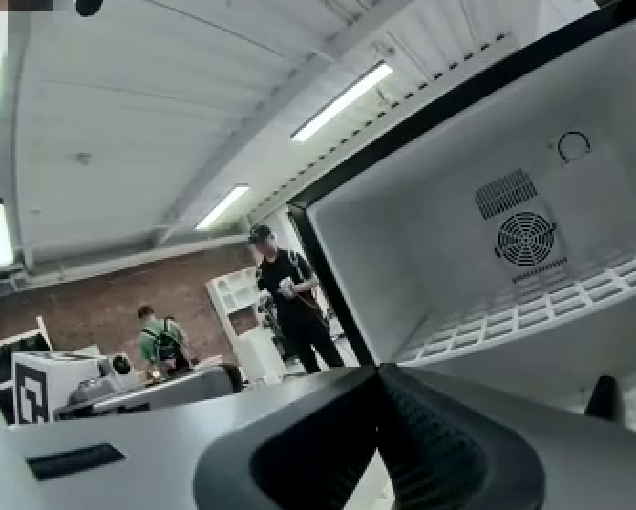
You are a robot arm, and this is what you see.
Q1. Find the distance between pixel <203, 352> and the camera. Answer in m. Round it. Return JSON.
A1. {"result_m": 4.27}

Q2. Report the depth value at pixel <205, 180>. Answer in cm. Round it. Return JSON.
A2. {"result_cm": 325}

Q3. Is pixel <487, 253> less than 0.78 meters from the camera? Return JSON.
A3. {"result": true}

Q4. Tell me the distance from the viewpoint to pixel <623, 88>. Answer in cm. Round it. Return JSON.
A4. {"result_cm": 16}

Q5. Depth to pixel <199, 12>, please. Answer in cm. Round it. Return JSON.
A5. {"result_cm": 139}

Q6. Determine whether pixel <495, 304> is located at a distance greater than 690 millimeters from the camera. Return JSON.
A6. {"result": false}

